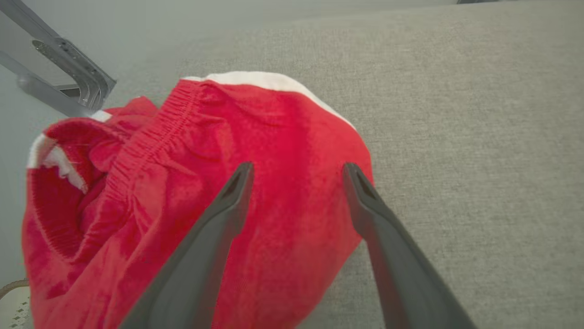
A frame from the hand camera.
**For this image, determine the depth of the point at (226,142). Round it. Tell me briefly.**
Somewhere near 13 cm.

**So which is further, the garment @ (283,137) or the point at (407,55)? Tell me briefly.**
That's the point at (407,55).

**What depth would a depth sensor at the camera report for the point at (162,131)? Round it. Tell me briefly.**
That's 12 cm.

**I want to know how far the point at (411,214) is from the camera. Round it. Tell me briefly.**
I'd say 13 cm.

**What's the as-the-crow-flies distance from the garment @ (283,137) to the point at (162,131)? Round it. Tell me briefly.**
Roughly 6 cm in a straight line.

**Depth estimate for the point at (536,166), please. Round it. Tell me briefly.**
I'd estimate 13 cm.

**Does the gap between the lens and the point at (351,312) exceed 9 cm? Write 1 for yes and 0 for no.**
1

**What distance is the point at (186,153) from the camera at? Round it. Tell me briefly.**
12 cm or so.

